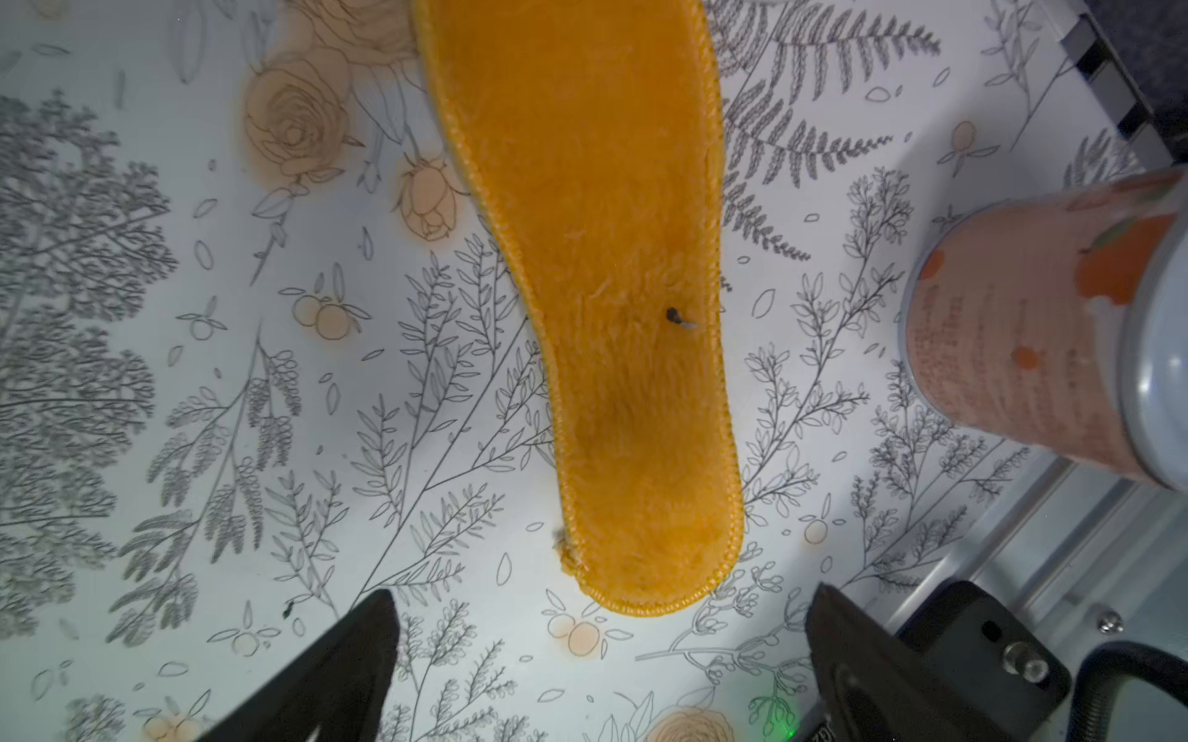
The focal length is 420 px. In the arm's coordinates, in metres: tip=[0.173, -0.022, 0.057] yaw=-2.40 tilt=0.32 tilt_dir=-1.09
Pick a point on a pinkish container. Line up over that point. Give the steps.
Pinkish container: at (1045, 318)
Going straight down, the gripper lands at: (591, 523)
Error right in the image ≈ 0.111 m
Error up in the image ≈ 0.062 m
Image right, in the arm's axes = (cos(yaw), sin(yaw)) = (cos(-2.40), sin(-2.40)) = (-0.737, -0.675)
Image up, in the arm's axes = (-sin(yaw), cos(yaw)) = (0.675, -0.737)
Move = error right * image right + error up * image up = 0.111 * (-0.737, -0.675) + 0.062 * (0.675, -0.737) = (-0.040, -0.121) m
Goal = tip + move = (0.173, -0.022) + (-0.040, -0.121) = (0.133, -0.143) m
Distance to move = sqrt((-0.040)^2 + (-0.121)^2) = 0.127 m
Lined up to begin with (within 0.02 m)? 0.127 >= 0.02, so no
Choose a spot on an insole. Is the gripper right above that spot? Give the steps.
Insole: at (575, 88)
Going straight down, the gripper lands at: (591, 523)
Error right in the image ≈ -0.005 m
Error up in the image ≈ 0.119 m
Image right, in the arm's axes = (cos(yaw), sin(yaw)) = (cos(-2.40), sin(-2.40)) = (-0.737, -0.675)
Image up, in the arm's axes = (-sin(yaw), cos(yaw)) = (0.675, -0.737)
Move = error right * image right + error up * image up = -0.005 * (-0.737, -0.675) + 0.119 * (0.675, -0.737) = (0.084, -0.084) m
Goal = tip + move = (0.173, -0.022) + (0.084, -0.084) = (0.257, -0.106) m
Distance to move = sqrt(0.084^2 + (-0.084)^2) = 0.119 m
Lined up (within 0.02 m)? 0.119 >= 0.02, so no
